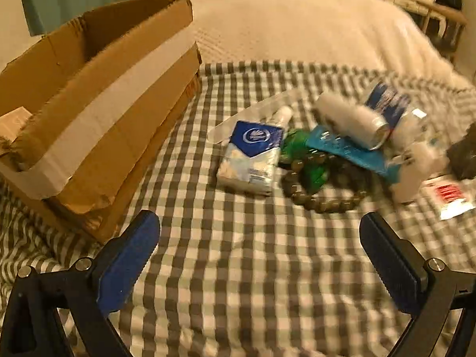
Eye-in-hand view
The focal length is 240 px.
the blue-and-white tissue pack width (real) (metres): 0.051
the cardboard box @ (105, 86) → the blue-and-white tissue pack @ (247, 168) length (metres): 0.142
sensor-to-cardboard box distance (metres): 0.152
